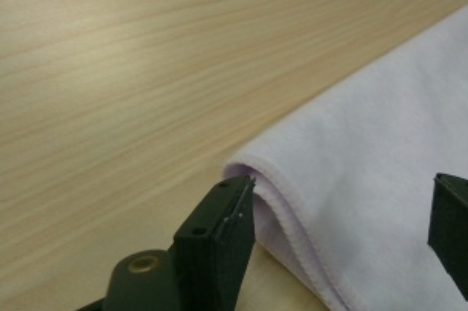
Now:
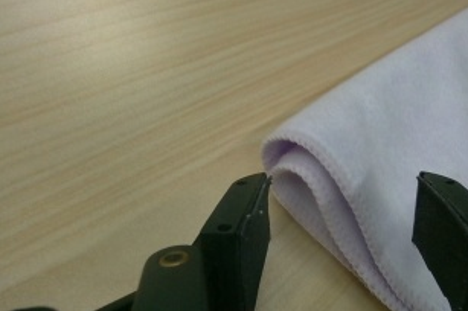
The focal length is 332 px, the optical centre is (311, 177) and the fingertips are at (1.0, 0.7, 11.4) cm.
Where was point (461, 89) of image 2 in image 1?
[422, 105]
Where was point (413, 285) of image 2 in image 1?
[367, 300]
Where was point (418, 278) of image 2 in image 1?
[373, 293]
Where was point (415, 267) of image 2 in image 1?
[370, 282]
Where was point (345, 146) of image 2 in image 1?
[301, 168]
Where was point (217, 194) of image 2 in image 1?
[180, 217]
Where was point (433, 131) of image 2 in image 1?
[394, 148]
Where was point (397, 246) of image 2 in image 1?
[351, 262]
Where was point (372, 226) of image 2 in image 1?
[326, 244]
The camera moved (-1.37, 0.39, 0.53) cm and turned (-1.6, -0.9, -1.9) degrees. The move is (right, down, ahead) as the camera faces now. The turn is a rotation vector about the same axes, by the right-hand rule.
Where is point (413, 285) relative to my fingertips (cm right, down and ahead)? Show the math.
Match in image 1: (367, 300)
Lens distortion: small
Without the rotation = (367, 300) rotated by (1.6, 0.9, 1.9) degrees = (368, 292)
Disparity in x = 368 − 413 = -45 px
Pixels from centre = 368 − 311 = 57 px
Depth = (focal length × move right − pixels from centre × move ahead) ÷ disparity = (332 × (-1.37) − 57 × 0.53) ÷ (-45) = (-454.84 − 30.21) ÷ (-45) = -485.05 ÷ (-45) = 10.8 cm
Right of the camera = (x − centre x) × depth ÷ focal length = (413 − 311) × 10.8 ÷ 332 = 3.3 cm
Down from the camera = (y − centre y) × depth ÷ focal length = (285 − 177) × 10.8 ÷ 332 = 3.5 cm
Offset = (right, down, depth) − fingertips = (3.3, 3.5, 10.8) − (1.0, 0.7, 11.4) = (2.3, 2.8, -0.6) cm
Is that point where the fingertips would close? no
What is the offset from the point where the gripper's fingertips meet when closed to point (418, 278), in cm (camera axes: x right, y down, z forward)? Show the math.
Match in image 1: (373, 293)
Lens distortion: small
Without the rotation = (373, 293) rotated by (1.6, 0.9, 1.9) degrees = (374, 285)
Disparity in x = 374 − 418 = -44 px
Pixels from centre = 374 − 311 = 63 px
Depth = (focal length × move right − pixels from centre × move ahead) ÷ disparity = (332 × (-1.37) − 63 × 0.53) ÷ (-44) = (-454.84 − 33.39) ÷ (-44) = -488.23 ÷ (-44) = 11.1 cm
Right of the camera = (x − centre x) × depth ÷ focal length = (418 − 311) × 11.1 ÷ 332 = 3.6 cm
Down from the camera = (y − centre y) × depth ÷ focal length = (278 − 177) × 11.1 ÷ 332 = 3.4 cm
Offset = (right, down, depth) − fingertips = (3.6, 3.4, 11.1) − (1.0, 0.7, 11.4) = (2.6, 2.7, -0.3) cm
Is that point where the fingertips would close? no
